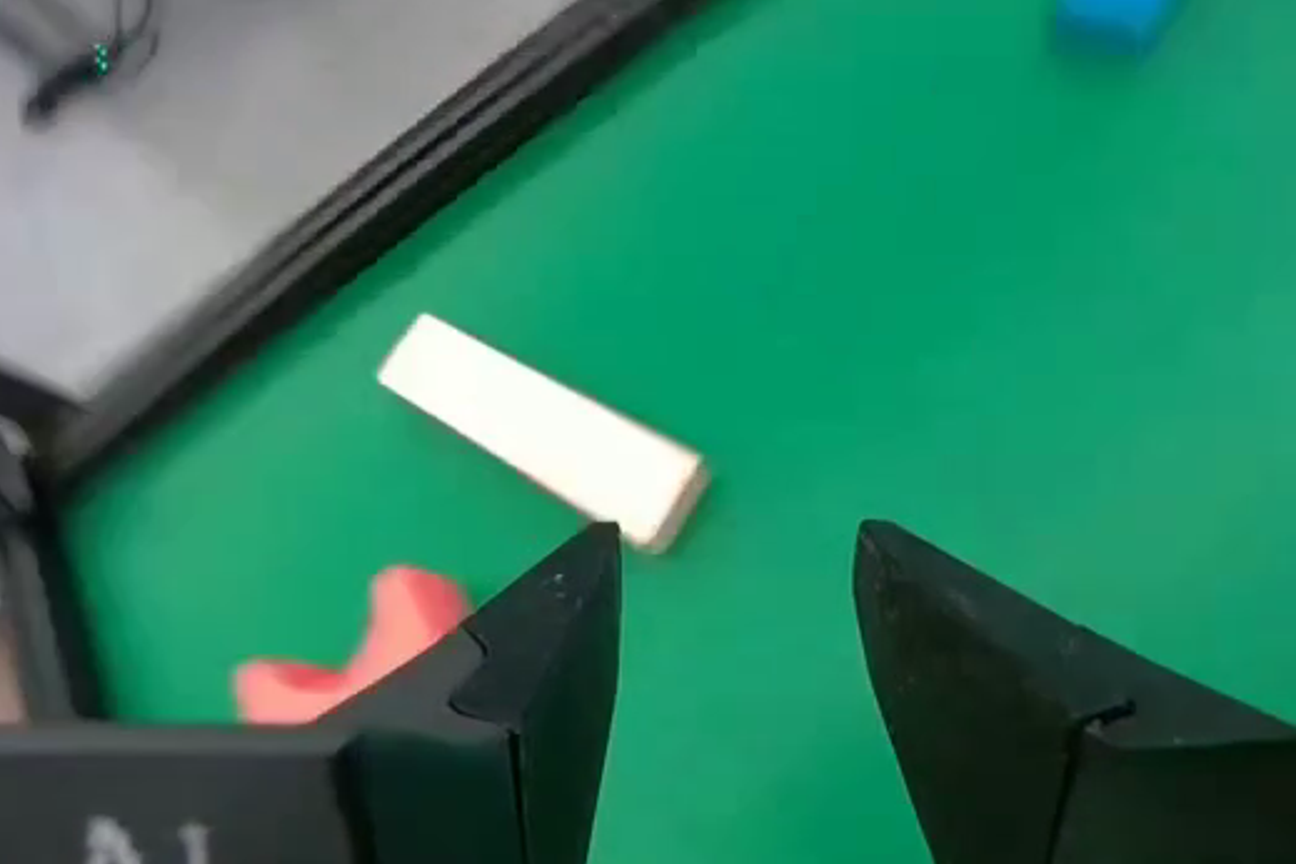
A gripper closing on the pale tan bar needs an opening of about 3.1 centimeters.
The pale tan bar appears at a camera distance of 25.7 centimeters.
